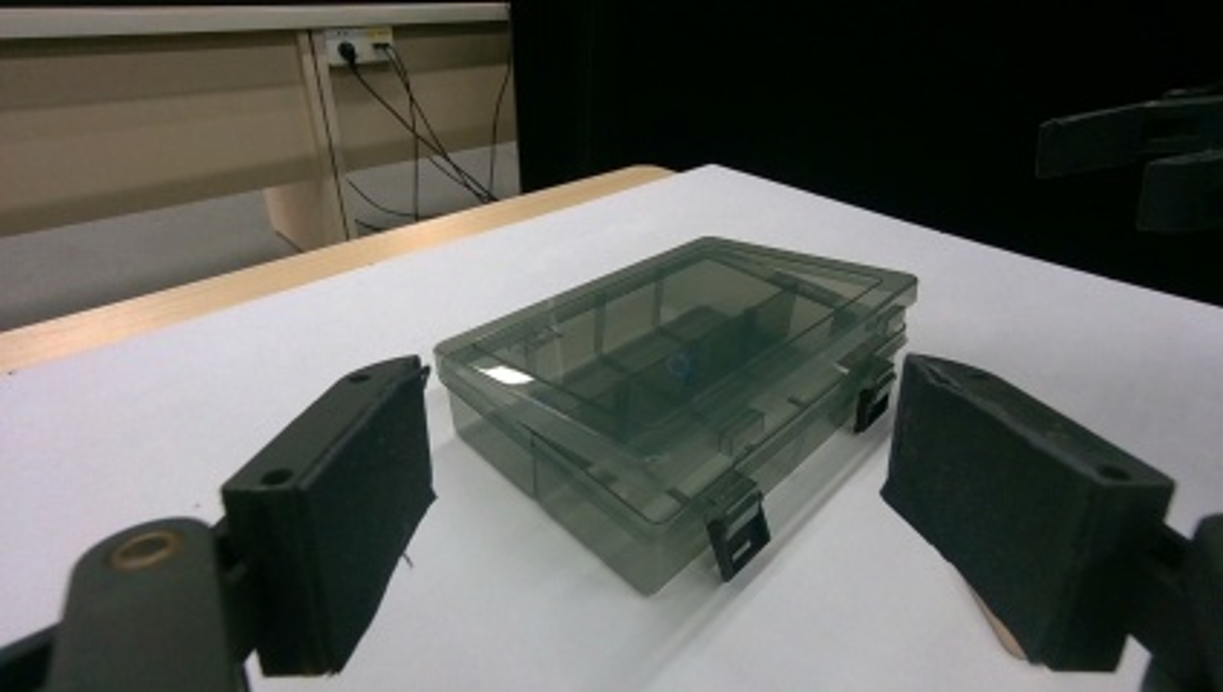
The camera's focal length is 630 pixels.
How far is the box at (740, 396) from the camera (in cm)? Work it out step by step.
True size ≈ 20.1 cm
Edge pixels: (517, 486), (903, 332)
Size in pixels = √((903 - 517)² + (486 - 332)²) = 416 px
Distance = focal length × true size / size in pixels = 630 × 20.1 / 416 = 30.4 cm
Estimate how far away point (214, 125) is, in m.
1.418
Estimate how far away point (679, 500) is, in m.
0.210
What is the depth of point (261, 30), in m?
1.392
